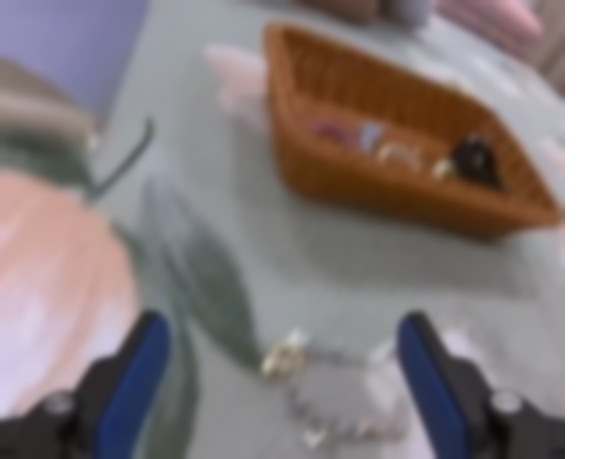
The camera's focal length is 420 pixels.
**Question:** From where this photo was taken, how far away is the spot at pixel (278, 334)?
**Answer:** 0.219m

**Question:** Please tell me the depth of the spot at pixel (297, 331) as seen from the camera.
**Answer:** 0.225m

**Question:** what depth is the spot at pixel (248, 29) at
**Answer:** 0.469m

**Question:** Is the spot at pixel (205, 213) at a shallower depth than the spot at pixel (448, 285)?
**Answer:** Yep

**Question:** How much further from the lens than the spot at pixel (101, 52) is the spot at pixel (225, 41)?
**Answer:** 0.139m

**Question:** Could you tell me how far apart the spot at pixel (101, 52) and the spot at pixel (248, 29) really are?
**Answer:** 0.234m

